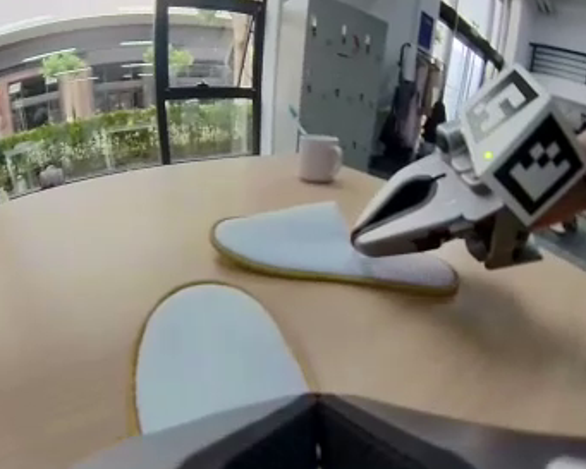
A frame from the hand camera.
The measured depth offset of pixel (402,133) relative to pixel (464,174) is 8 feet.
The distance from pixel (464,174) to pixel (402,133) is 10 feet.
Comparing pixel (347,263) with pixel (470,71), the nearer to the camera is pixel (347,263).
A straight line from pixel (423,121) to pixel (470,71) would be 8 feet long.
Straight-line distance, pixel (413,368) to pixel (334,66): 7 feet.
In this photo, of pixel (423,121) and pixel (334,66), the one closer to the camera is pixel (334,66).
